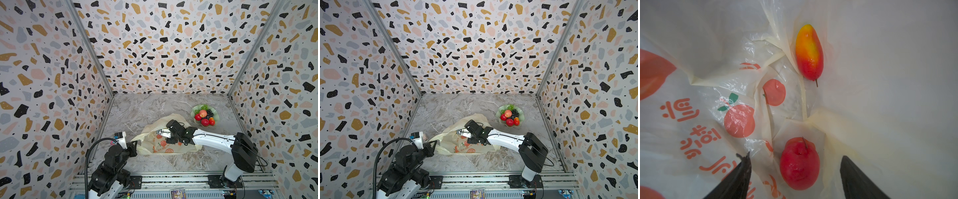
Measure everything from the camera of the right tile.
Question: would the red-yellow mango-like fruit @ (809,51) be more than 0.1 metres across
Yes or no?
Answer: no

Question: Where along the depth axis is the red apple @ (799,165), counting from the camera, in meters?
Answer: Close to 0.164 metres.

